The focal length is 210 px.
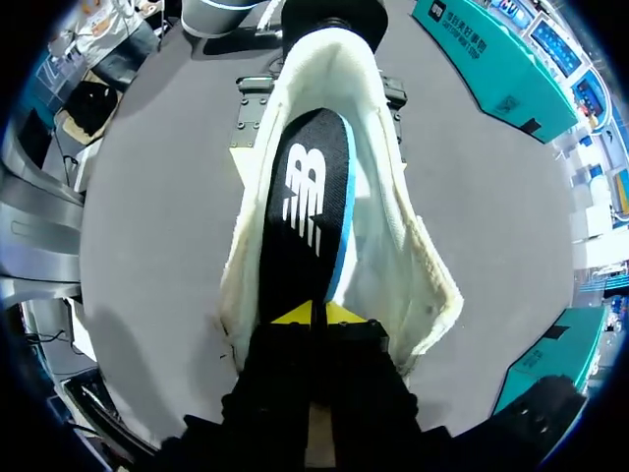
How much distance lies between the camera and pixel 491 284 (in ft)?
0.560

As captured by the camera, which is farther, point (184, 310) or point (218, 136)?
point (218, 136)

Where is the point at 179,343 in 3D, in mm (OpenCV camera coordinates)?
(-133, 112, 142)

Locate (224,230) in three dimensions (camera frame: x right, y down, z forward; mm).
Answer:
(-80, 4, 165)

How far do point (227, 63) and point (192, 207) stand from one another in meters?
0.213

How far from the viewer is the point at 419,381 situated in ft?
0.488

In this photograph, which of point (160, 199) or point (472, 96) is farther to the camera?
point (472, 96)

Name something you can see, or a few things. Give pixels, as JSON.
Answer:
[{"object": "black insole", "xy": [304, 197]}]

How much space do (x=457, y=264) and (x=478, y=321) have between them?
7.8 cm

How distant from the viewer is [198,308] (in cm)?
15.1

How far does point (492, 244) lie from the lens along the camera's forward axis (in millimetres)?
179

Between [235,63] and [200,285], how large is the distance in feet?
0.914

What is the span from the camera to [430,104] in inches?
8.14

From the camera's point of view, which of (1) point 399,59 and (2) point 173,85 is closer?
(2) point 173,85

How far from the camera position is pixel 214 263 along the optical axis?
160mm

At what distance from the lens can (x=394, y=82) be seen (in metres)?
0.126

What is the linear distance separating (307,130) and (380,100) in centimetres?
4.2

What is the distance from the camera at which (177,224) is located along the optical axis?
163 millimetres
